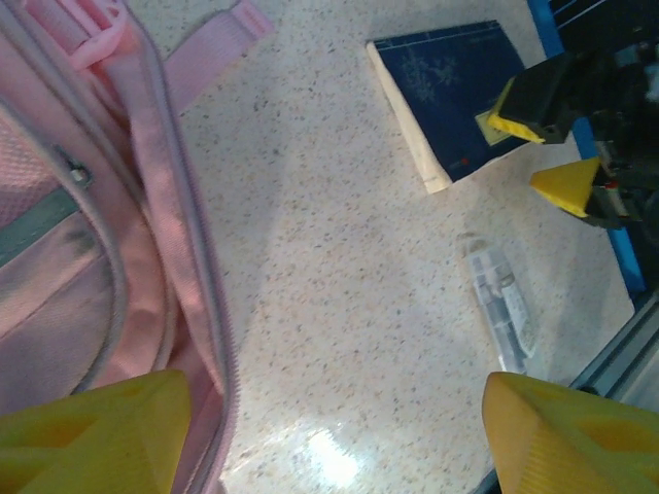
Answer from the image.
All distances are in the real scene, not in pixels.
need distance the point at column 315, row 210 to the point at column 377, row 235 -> 2 inches
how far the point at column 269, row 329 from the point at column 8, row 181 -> 6 inches
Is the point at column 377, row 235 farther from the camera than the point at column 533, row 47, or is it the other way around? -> The point at column 533, row 47
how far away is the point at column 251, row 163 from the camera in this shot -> 10 inches
